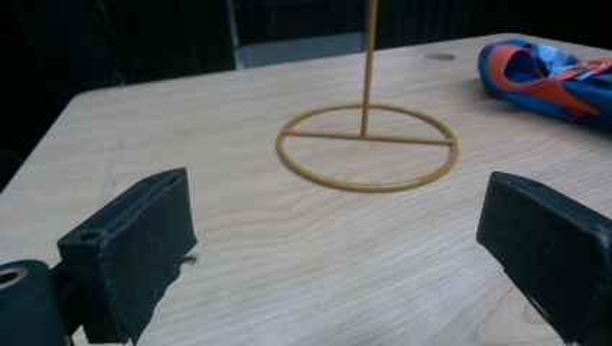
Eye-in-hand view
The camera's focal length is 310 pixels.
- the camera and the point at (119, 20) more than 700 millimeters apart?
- Yes.
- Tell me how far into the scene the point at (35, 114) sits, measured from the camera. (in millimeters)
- 1080 millimeters.
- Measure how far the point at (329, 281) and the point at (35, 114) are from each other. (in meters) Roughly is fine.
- 1.35 meters.
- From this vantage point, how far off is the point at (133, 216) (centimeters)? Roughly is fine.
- 7 centimeters.
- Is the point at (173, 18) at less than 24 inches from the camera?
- No.
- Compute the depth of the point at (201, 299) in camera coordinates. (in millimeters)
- 159 millimeters.
